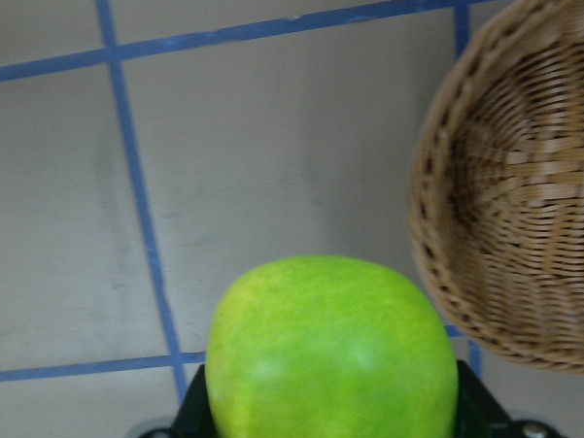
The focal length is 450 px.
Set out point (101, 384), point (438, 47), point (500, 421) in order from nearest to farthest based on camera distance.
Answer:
point (500, 421), point (438, 47), point (101, 384)

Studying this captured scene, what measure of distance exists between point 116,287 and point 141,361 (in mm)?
66

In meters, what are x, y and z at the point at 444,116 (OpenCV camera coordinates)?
(0.081, -0.054, 0.238)

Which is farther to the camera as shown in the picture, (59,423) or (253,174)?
(59,423)

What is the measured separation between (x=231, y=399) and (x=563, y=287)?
27.1 cm

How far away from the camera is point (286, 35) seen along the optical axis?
299 millimetres

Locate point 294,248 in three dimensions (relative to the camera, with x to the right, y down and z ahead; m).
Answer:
(0.002, 0.022, 0.337)

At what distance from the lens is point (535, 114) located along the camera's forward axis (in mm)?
288

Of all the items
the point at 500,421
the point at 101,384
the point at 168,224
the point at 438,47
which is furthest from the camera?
the point at 101,384

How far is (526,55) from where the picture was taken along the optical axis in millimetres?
280

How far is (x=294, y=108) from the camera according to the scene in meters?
0.311

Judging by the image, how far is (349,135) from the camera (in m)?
0.314

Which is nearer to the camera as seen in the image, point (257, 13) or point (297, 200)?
point (257, 13)

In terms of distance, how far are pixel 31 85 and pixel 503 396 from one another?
427 millimetres

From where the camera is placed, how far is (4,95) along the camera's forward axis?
1.047 ft

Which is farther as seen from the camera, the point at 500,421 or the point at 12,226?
the point at 12,226

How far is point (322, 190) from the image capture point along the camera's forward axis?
1.065 feet

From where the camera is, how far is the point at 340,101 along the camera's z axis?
1.010ft

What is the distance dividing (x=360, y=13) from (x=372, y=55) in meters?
0.028

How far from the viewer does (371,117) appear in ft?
1.015

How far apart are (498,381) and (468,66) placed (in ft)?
0.833

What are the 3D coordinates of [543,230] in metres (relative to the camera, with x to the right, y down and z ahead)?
(0.173, 0.008, 0.308)

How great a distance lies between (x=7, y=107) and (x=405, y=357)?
0.321 metres
